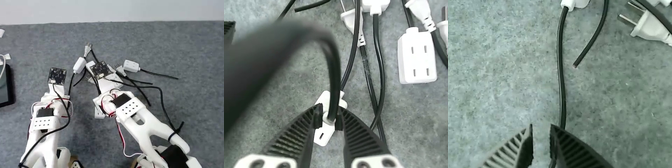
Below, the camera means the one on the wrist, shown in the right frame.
(1) distance camera the gray desk at pixel <464, 50>
Use cm. Answer in a sentence.
Solution: The camera is 17.7 centimetres from the gray desk at pixel <464, 50>.
(2) Can you measure pixel <490, 1> to the gray desk at pixel <464, 50>? Use cm. Answer in a sentence.
Solution: They're about 4.5 centimetres apart.
(3) the depth at pixel <597, 147>? Use cm. Answer in a sentence.
Solution: It's roughly 15.2 centimetres from the lens.
(4) Estimate depth: pixel <666, 32>. Use cm. Tell me briefly.
Solution: Maybe 16.0 centimetres.
(5) distance camera pixel <488, 29>
Use cm. Tell me briefly.
Solution: Estimated at 18.1 centimetres.
